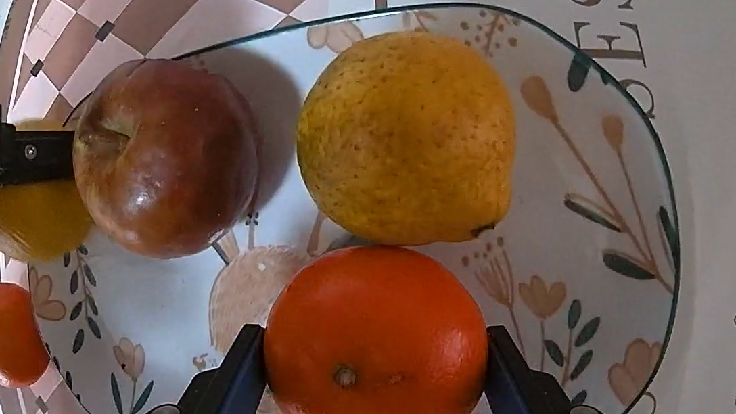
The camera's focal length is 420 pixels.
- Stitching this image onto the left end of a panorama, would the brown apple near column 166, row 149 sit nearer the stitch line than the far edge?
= no
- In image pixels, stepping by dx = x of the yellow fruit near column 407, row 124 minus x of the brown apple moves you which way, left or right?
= right
